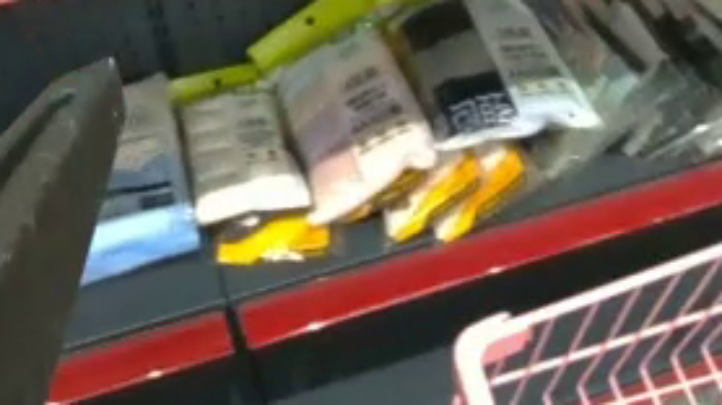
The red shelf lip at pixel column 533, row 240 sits 75.6 cm from the camera.
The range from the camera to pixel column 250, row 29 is 84.1 cm.
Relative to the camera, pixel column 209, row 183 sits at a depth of 74.4 cm.
